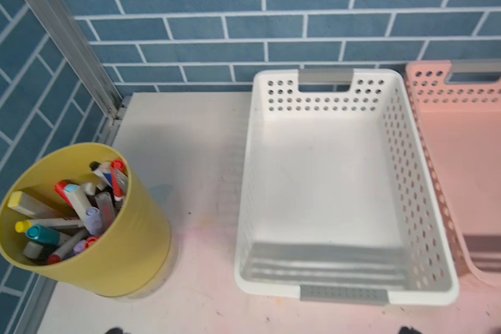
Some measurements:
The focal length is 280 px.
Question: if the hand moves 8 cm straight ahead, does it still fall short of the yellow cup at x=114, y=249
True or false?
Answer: true

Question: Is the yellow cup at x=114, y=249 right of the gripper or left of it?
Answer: left

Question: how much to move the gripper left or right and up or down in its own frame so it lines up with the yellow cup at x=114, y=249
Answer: left by 12.9 cm, down by 7.9 cm

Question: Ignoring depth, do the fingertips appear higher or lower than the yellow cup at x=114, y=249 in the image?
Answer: lower

